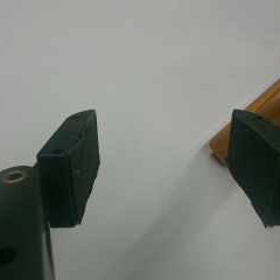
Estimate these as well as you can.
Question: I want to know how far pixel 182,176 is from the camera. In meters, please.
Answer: 0.171 m

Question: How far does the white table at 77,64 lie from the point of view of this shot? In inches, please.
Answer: 10.0 in

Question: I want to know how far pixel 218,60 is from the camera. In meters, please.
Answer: 0.282 m

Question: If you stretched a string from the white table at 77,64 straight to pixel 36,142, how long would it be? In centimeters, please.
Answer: 10.7 cm

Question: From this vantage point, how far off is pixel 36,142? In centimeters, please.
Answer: 18.2 cm

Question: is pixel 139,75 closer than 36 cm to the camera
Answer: yes

